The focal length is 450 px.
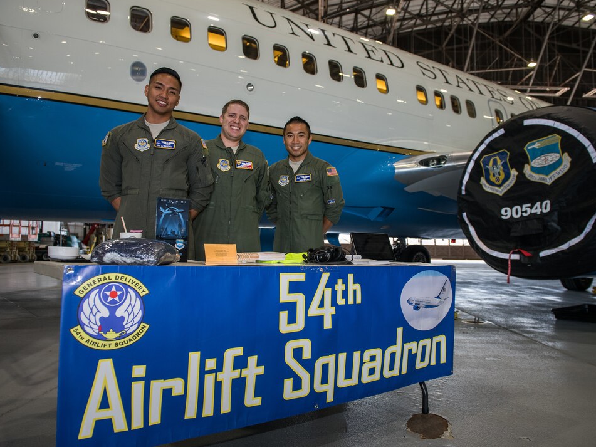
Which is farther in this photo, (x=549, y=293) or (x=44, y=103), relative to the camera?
(x=549, y=293)

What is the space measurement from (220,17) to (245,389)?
13.5 feet

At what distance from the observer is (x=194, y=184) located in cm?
273

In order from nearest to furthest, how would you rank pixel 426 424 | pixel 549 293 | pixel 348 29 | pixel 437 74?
pixel 426 424
pixel 437 74
pixel 549 293
pixel 348 29

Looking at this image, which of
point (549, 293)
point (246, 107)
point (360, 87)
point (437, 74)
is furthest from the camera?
point (549, 293)

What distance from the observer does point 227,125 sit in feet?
9.84

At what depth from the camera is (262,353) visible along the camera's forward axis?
163cm

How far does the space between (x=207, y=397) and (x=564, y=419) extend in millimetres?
1615

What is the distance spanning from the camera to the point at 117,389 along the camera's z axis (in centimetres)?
135

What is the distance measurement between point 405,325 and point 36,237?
21080 millimetres

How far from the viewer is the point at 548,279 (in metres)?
2.78

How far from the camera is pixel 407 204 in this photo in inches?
248

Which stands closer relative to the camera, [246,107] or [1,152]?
[246,107]

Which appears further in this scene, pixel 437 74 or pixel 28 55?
pixel 437 74

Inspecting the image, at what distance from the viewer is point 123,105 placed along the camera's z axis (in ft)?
13.2

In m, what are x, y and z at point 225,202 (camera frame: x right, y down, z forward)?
(-0.49, -0.14, 3.07)

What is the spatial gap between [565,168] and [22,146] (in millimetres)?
4096

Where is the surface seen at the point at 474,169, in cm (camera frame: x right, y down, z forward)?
(131, -40, 332)

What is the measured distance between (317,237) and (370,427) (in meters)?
1.72

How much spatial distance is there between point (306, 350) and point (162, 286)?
2.06ft

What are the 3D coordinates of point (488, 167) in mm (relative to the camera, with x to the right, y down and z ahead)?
(1376, -407, 3228)

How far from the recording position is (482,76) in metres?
27.4

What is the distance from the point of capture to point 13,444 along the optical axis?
172cm
